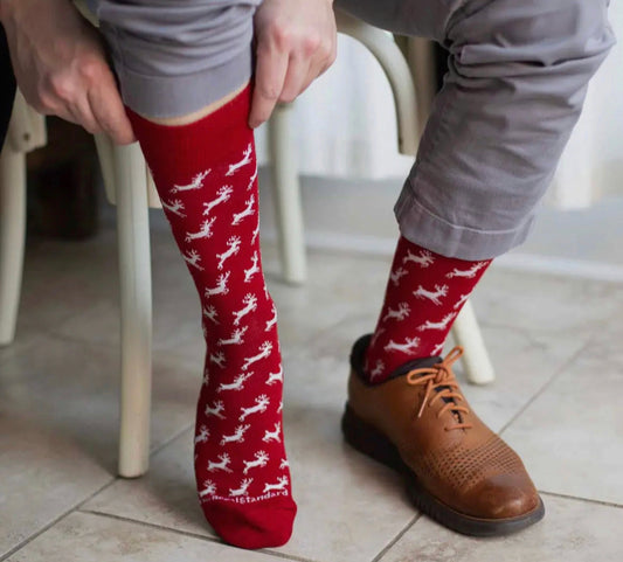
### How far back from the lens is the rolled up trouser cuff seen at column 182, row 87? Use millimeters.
About 1557 millimeters.

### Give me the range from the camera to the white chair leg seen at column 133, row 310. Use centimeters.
About 189.3 centimeters.

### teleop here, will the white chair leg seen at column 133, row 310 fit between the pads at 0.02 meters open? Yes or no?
No.

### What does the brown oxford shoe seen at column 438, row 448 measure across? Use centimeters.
About 10.4 centimeters.

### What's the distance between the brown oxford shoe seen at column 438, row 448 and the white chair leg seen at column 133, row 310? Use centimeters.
About 37.6 centimeters.

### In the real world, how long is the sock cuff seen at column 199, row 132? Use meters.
About 0.105 meters.

